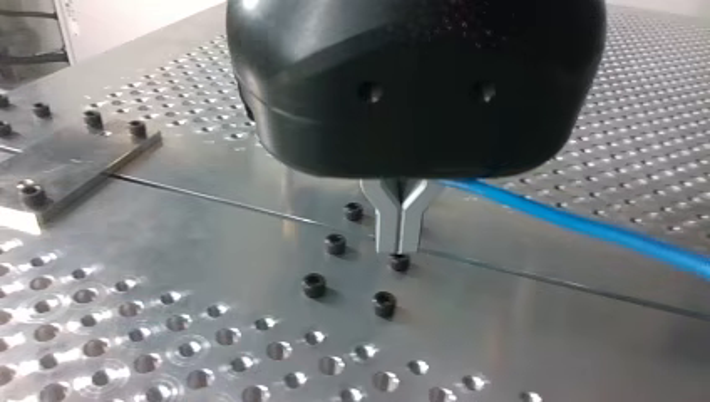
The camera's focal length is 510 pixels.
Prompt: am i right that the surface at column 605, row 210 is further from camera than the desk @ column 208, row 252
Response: yes

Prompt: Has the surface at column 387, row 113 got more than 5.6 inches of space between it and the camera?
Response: no

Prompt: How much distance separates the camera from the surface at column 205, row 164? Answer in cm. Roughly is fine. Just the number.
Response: 29

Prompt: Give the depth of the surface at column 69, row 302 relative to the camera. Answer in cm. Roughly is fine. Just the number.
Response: 20

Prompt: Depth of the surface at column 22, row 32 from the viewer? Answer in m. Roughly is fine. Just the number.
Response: 1.87

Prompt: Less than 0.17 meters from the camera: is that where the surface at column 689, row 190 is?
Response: no

